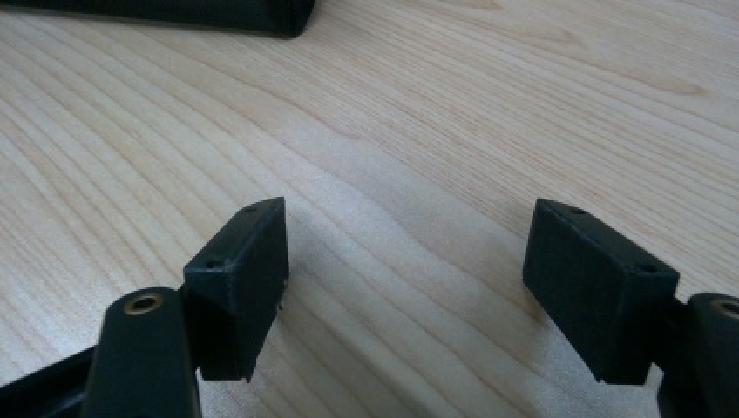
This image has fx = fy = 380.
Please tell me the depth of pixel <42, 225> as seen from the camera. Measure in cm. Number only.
11.3
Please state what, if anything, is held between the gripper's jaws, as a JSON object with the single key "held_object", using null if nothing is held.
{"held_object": null}
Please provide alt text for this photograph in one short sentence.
Two black gripper jaws are spread apart above a light surface, with part of a dark object at the upper left edge.
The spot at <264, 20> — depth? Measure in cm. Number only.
14.9
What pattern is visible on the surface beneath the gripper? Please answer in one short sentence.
The surface has a pale wood-grain pattern with fine, flowing lines.
